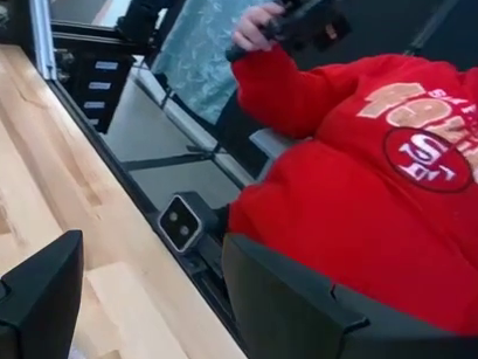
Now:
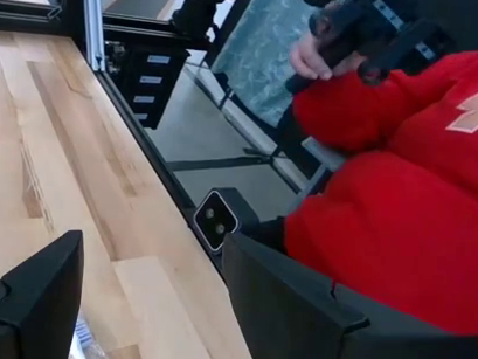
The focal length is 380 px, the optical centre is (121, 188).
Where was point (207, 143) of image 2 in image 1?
[152, 142]
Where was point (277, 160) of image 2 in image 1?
[218, 156]
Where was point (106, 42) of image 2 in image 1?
[55, 50]
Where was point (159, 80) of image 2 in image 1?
[108, 85]
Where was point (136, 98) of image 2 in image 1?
[86, 104]
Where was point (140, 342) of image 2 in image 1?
[120, 347]
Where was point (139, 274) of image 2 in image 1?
[112, 281]
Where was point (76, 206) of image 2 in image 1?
[44, 219]
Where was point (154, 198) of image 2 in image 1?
[118, 204]
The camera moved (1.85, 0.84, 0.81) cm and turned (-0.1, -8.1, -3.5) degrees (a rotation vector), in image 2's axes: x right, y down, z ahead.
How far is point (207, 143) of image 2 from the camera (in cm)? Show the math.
Same point in image 1: (152, 142)
Lens distortion: small
With the camera's turn undone = (152, 142) rotated by (0.1, 8.1, 3.5) degrees = (210, 144)
Disparity in x = 210 - 207 = 3 px, too small to triangulate
Estimated depth ≈ 217.9 cm
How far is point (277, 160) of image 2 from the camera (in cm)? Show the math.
Same point in image 1: (218, 156)
Lens distortion: small
With the camera's turn undone = (218, 156) rotated by (0.1, 8.1, 3.5) degrees = (280, 162)
Disparity in x = 280 - 277 = 3 px, too small to triangulate
Estimated depth ≈ 223.9 cm
